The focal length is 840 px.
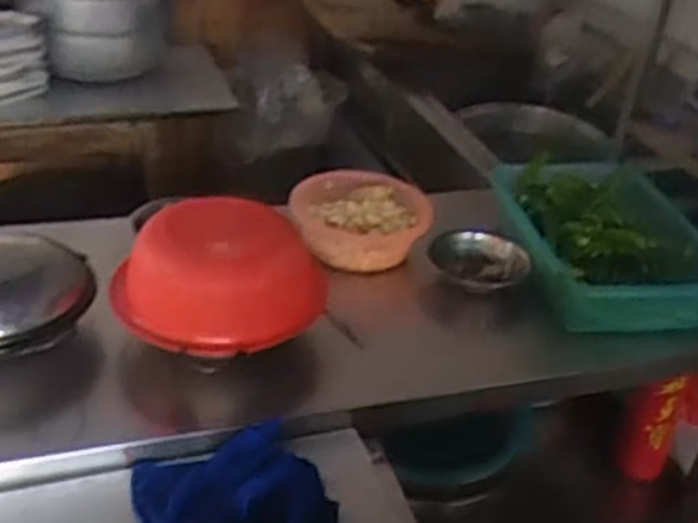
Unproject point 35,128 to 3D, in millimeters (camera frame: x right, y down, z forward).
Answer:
(-599, -255, 1629)

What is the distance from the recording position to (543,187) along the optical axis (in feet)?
3.96

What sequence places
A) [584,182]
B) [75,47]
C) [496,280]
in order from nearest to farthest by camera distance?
[496,280]
[584,182]
[75,47]

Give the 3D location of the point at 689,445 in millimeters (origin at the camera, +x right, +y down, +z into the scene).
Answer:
(567, 306, 1389)

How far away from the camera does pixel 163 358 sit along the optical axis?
0.96 m

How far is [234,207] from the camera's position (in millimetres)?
1010

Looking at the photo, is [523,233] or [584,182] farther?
[584,182]

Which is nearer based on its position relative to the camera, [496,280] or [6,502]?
[6,502]

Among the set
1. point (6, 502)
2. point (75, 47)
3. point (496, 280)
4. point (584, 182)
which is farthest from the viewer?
point (75, 47)

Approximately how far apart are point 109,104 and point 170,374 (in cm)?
82.3

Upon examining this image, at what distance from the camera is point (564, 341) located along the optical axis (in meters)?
1.11

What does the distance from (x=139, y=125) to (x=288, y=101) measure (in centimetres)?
33.4

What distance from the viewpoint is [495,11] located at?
1.65m

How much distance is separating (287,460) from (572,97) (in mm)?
964

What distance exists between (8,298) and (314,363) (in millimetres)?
363

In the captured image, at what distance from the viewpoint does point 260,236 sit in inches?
39.27

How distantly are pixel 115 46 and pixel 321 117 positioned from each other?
50.7 centimetres

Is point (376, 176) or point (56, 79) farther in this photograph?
point (56, 79)

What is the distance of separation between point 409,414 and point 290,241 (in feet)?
0.84

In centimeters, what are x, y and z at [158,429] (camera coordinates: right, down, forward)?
(-22.4, 19.7, 99.7)

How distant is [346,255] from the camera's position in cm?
110.8

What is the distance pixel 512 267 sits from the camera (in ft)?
3.63

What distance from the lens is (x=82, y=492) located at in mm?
848
